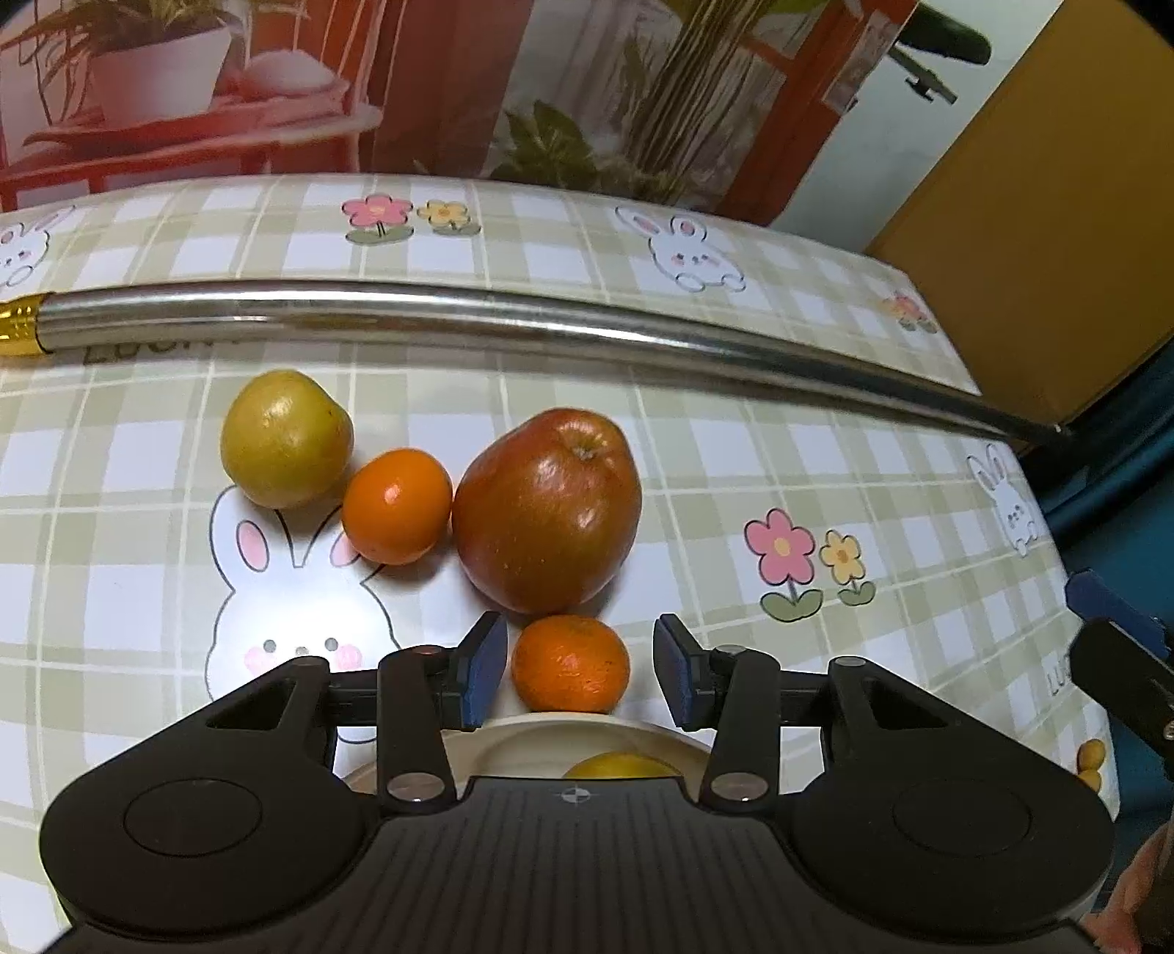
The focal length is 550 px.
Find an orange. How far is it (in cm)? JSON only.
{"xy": [397, 505], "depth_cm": 16.3}
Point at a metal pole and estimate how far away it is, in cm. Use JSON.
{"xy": [514, 316], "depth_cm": 22.2}
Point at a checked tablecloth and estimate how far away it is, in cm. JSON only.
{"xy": [734, 441], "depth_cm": 26.1}
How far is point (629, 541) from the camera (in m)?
0.175
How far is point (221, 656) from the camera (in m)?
0.147
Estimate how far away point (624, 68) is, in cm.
40.0
